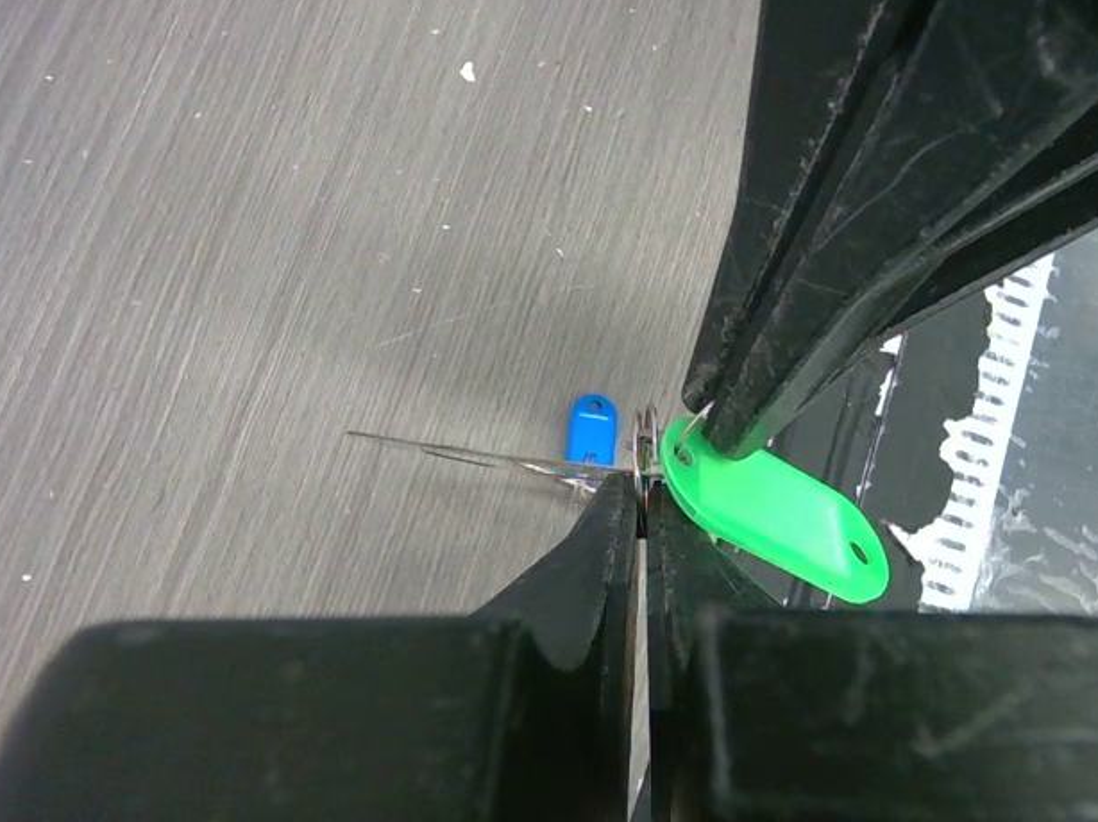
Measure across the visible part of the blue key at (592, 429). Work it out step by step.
Real size ≈ 3.3 cm
Edges: (589, 464), (597, 395)
Size in pixels = √((597 − 589)² + (464 − 395)²) = 69 px
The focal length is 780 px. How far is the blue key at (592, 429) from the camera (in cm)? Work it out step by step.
Distance from the camera = focal length × real size / size in pixels = 780 × 3.3 / 69 = 37.3 cm
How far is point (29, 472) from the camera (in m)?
0.340
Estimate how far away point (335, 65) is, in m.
0.383
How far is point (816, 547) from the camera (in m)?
0.125
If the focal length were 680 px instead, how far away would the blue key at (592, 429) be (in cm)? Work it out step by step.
Distance from the camera = focal length × real size / size in pixels = 680 × 3.3 / 69 = 32.5 cm
